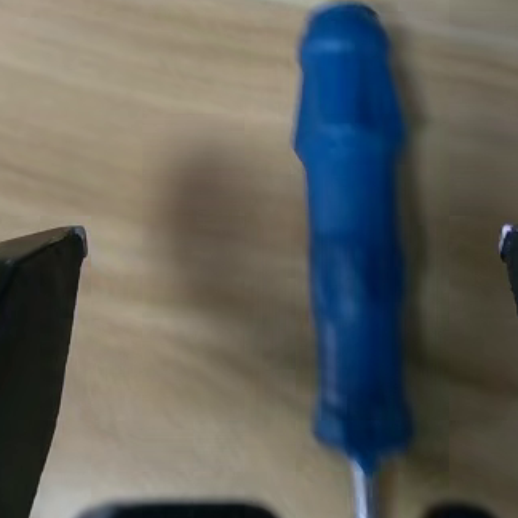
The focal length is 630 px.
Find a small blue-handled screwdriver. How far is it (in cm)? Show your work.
Position in the image: (349, 130)
Opposite edges: (311, 270), (403, 268)
Apparent size = √((403 - 311)² + (270 - 268)²) = 92 px
Physical size ≈ 1.7 cm
Depth = focal length · physical size / apparent size = 630 · 1.7 / 92 = 11.6 cm
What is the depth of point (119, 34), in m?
0.155
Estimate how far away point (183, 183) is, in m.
0.142
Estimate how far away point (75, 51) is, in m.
0.156
